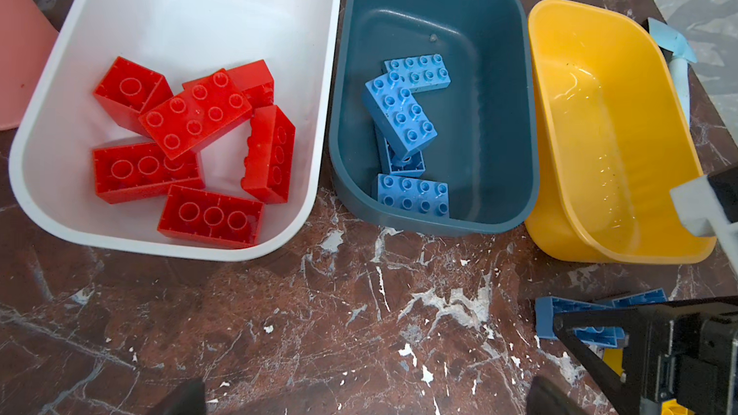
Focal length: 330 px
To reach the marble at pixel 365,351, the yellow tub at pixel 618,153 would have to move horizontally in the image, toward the left.
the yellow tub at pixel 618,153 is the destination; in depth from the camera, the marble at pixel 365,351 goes farther
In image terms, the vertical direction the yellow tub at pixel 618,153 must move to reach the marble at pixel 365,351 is down.
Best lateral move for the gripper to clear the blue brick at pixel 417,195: left.
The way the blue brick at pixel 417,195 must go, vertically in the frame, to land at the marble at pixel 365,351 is down.
